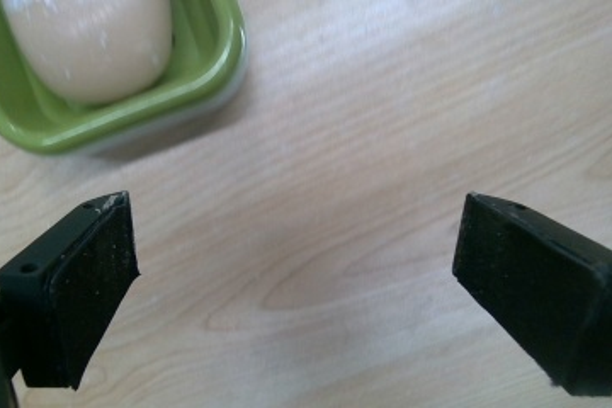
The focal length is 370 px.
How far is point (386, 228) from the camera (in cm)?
16.0
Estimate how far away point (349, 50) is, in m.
0.151
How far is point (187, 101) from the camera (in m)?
0.122
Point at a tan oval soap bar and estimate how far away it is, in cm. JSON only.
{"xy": [96, 43], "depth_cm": 11.9}
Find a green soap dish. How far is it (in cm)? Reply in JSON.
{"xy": [48, 124], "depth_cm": 13.0}
